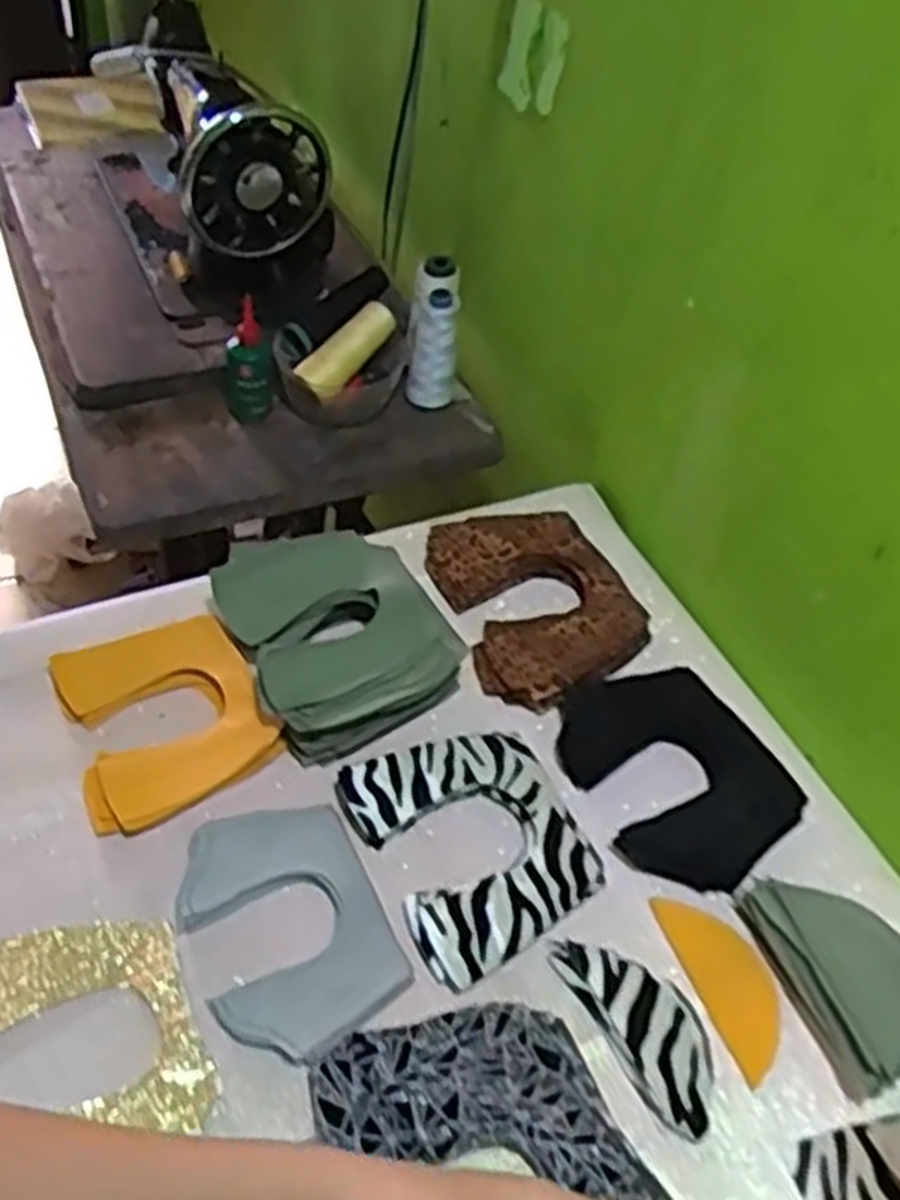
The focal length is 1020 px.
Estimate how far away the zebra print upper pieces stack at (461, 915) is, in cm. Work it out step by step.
Edge pixels: (344, 765), (479, 982)
Real size ≈ 16.6 cm
Size in the image = sqrt((479 - 344)^2 + (982 - 765)^2) = 256 px
Distance from the camera = focal length * real size / size in the image = 1020 * 16.6 / 256 = 66.1 cm
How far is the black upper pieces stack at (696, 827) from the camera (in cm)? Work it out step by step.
Edge pixels: (577, 688), (754, 865)
Real size ≈ 17.2 cm
Size in the image = sqrt((754 - 577)^2 + (865 - 688)^2) = 250 px
Distance from the camera = focal length * real size / size in the image = 1020 * 17.2 / 250 = 70.2 cm
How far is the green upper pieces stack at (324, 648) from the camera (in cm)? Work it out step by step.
Edge pixels: (238, 543), (355, 750)
Real size ≈ 17.4 cm
Size in the image = sqrt((355 - 238)^2 + (750 - 543)^2) = 238 px
Distance from the camera = focal length * real size / size in the image = 1020 * 17.4 / 238 = 74.6 cm
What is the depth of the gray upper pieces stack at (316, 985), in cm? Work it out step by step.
Edge pixels: (208, 821), (320, 1055)
Real size ≈ 15.9 cm
Size in the image = sqrt((320 - 208)^2 + (1055 - 821)^2) = 259 px
Distance from the camera = focal length * real size / size in the image = 1020 * 15.9 / 259 = 62.6 cm
